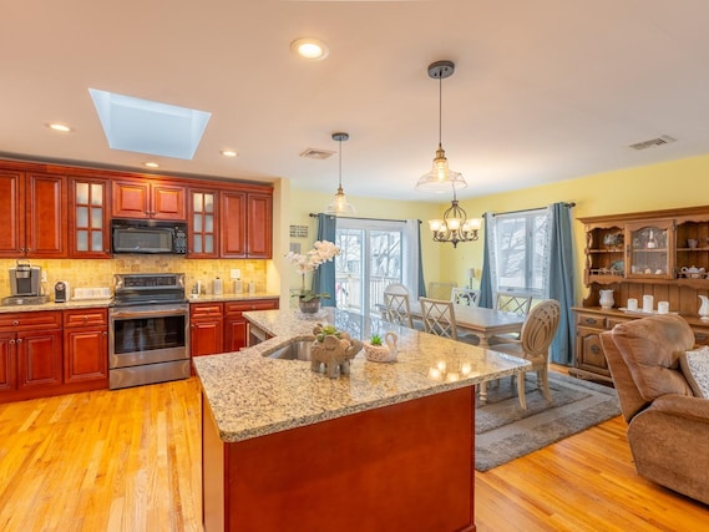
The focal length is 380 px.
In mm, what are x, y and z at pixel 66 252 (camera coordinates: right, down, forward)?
(-3008, -144, 4021)

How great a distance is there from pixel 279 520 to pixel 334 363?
592mm

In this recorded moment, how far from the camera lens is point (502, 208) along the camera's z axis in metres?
5.79

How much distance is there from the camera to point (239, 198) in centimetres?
485

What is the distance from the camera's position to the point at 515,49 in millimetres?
1888

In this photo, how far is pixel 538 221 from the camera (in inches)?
211

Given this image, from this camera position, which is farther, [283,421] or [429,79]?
[429,79]

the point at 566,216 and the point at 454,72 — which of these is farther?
the point at 566,216

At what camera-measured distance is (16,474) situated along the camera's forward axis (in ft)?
8.01

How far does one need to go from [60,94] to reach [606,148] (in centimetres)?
437

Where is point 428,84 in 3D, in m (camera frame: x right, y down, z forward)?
(0.44, -1.08, 2.25)

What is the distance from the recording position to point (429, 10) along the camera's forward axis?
1607 millimetres

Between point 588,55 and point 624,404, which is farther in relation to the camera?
point 624,404

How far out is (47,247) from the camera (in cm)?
393

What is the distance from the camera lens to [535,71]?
2.11 metres

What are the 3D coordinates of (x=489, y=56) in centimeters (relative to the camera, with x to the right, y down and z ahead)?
(69, -108, 195)

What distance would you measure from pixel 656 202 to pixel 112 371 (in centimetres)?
607

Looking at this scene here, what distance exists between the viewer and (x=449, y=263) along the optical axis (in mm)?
6894

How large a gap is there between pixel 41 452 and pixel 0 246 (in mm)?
2205

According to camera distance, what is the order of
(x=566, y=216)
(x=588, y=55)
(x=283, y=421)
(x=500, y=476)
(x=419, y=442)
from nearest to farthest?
(x=283, y=421) → (x=419, y=442) → (x=588, y=55) → (x=500, y=476) → (x=566, y=216)

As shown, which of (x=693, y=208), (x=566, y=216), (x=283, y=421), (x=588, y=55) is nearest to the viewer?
(x=283, y=421)

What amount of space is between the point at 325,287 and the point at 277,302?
99 centimetres

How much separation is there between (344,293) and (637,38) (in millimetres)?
4932
